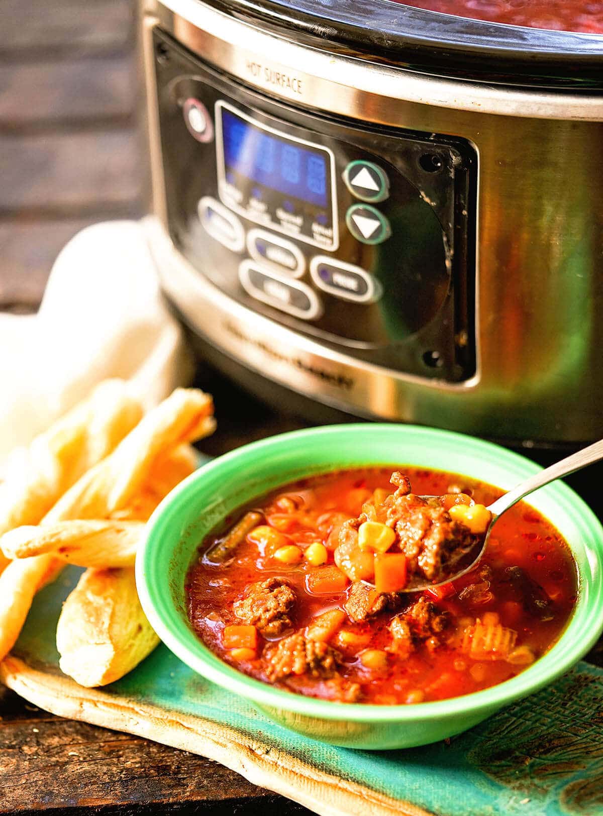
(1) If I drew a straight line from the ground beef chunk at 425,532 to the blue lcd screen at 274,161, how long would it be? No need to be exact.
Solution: Close to 17 centimetres.
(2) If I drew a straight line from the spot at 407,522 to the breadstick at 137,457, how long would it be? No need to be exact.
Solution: Close to 15 centimetres.
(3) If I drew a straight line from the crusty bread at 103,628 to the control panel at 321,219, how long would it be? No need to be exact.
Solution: Close to 18 centimetres.
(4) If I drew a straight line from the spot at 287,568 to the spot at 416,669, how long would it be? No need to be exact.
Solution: Close to 7 centimetres.
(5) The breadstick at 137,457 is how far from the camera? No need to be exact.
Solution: Somewhere near 67 centimetres.
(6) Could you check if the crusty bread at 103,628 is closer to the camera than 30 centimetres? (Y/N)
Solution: N
